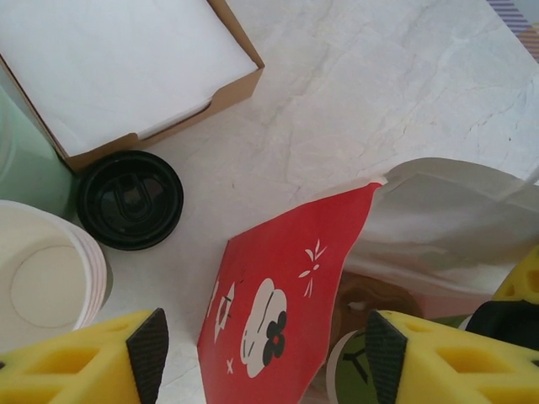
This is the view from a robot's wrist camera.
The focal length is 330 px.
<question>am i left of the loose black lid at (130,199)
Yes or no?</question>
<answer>No</answer>
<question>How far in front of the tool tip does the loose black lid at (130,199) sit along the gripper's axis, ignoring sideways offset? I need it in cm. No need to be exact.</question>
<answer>21cm</answer>
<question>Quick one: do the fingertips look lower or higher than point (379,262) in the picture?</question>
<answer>Lower</answer>
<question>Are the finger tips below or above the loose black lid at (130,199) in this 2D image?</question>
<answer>Below</answer>
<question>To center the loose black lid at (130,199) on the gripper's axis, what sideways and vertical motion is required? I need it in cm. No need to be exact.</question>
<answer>Left 12cm, then down 6cm</answer>
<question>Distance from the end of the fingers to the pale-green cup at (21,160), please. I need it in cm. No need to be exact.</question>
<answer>19cm</answer>
